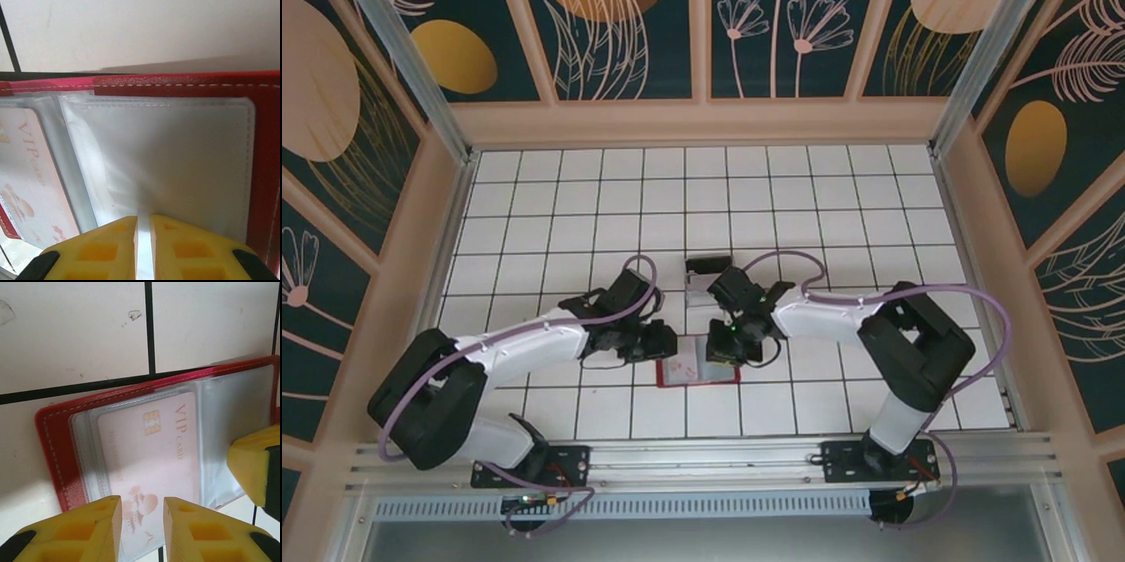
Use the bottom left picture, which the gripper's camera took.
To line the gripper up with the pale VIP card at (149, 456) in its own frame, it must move 0.2 centimetres up.
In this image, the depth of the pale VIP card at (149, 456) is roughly 12.3 centimetres.
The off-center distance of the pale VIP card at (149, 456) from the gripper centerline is 0.4 centimetres to the right.
